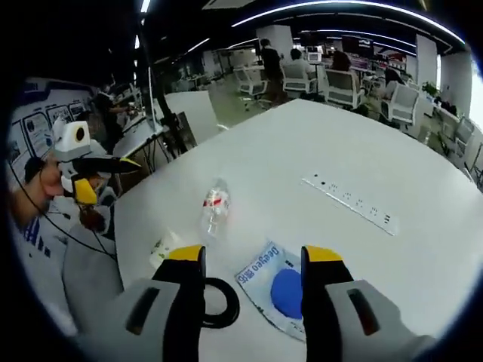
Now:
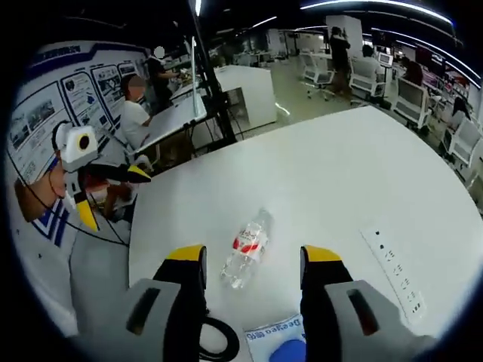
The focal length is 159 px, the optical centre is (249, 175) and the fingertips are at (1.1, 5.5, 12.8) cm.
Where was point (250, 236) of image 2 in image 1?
[214, 195]
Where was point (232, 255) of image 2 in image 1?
[203, 212]
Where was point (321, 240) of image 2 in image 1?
[274, 196]
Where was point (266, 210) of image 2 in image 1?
[222, 179]
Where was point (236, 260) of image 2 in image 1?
[207, 214]
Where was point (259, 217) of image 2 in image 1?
[218, 184]
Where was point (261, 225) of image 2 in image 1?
[220, 187]
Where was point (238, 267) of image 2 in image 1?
[210, 218]
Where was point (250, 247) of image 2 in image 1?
[216, 201]
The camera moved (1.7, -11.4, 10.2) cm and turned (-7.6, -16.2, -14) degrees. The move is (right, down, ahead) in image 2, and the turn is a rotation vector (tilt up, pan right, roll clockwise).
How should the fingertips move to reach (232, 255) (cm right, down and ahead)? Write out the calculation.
In image 1: (203, 212)
Lens distortion: too large to triangulate
Depth by eye ≈ 24.1 cm
Right of the camera ≈ -2.9 cm
Down from the camera ≈ 13.3 cm
From the fingertips = (right, down, depth) - fingertips = (-2.9, 13.3, 24.1) - (1.1, 5.5, 12.8) = (-4.0, 7.8, 11.3) cm
Is that point where the fingertips would close? no
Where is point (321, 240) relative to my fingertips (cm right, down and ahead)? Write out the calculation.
In image 1: (274, 196)
Lens distortion: too large to triangulate
Depth by eye ≈ 27.2 cm
Right of the camera ≈ 14.0 cm
Down from the camera ≈ 12.7 cm
From the fingertips = (right, down, depth) - fingertips = (14.0, 12.7, 27.2) - (1.1, 5.5, 12.8) = (12.9, 7.2, 14.4) cm
Is that point where the fingertips would close? no
